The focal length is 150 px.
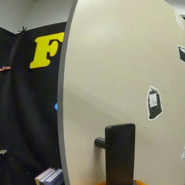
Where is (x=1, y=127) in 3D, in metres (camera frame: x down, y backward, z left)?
(0.244, -0.920, 0.678)

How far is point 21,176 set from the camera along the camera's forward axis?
0.854 m

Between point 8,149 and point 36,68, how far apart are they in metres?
0.691

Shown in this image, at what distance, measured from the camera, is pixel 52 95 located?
956 millimetres

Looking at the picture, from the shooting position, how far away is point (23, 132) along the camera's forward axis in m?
0.924

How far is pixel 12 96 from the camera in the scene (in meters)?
0.993

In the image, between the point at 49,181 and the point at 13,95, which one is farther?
the point at 13,95

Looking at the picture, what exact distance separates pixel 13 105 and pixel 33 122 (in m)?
0.228

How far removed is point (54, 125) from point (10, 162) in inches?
20.01

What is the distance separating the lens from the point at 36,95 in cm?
98.6

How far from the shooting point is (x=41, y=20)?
1.159 meters

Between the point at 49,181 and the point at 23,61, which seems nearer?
the point at 49,181

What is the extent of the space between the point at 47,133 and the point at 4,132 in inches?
14.02

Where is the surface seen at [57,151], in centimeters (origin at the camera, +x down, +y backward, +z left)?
(41.7, -87.3, 24.2)

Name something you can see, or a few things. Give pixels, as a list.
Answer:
- shoe cabinet (123, 86)

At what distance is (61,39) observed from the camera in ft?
3.395

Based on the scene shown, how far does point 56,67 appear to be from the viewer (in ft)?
3.273
